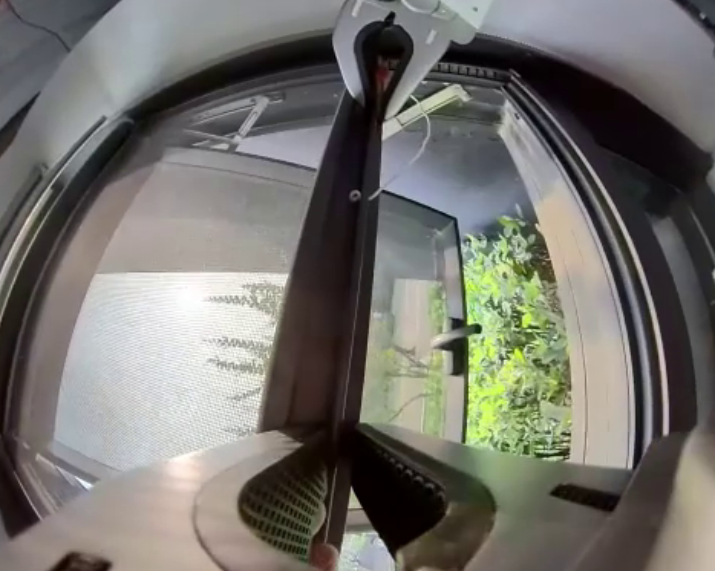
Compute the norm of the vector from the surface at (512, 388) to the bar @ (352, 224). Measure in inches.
20.4 inches
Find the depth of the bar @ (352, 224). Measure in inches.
5.4 inches
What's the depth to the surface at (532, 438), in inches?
13.4 inches
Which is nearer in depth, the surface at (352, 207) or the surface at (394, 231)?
The surface at (352, 207)
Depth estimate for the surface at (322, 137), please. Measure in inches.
17.3 inches
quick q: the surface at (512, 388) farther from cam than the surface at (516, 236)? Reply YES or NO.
NO
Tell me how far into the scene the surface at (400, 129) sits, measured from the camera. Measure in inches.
15.8 inches
